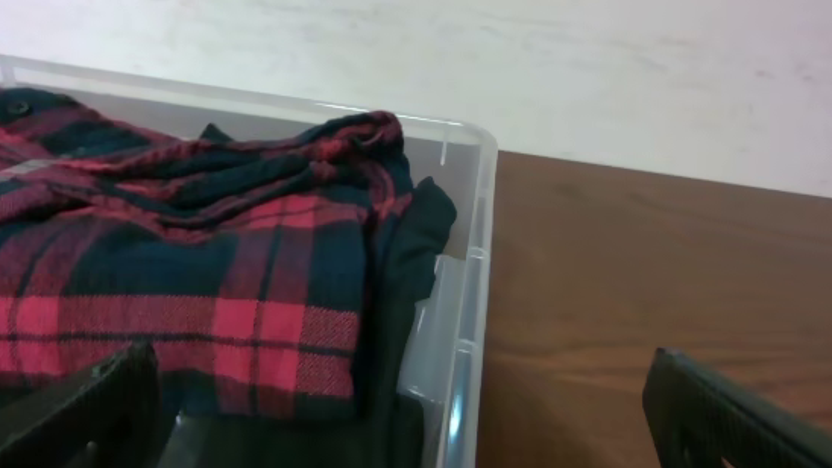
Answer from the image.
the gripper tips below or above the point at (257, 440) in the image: above
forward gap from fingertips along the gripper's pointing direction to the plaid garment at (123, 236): 3.5 in
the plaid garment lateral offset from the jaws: left: 4.1 in
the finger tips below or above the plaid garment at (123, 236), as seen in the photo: below
